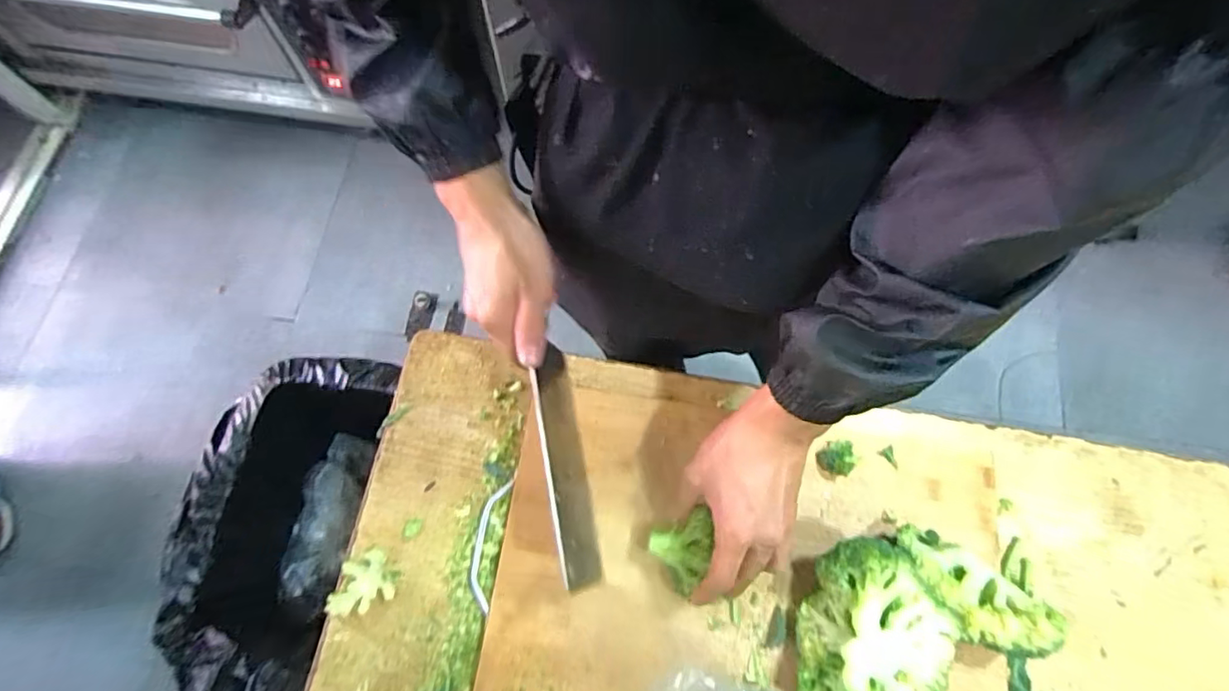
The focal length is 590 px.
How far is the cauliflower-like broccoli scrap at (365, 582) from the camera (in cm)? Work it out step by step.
Opposite edges: (327, 597), (394, 597)
Real span: about 5.8 cm
Span in the image = 394 - 327 = 67 px
Depth = focal length * real span / span in the image = 590 * 5.8 / 67 = 51.1 cm
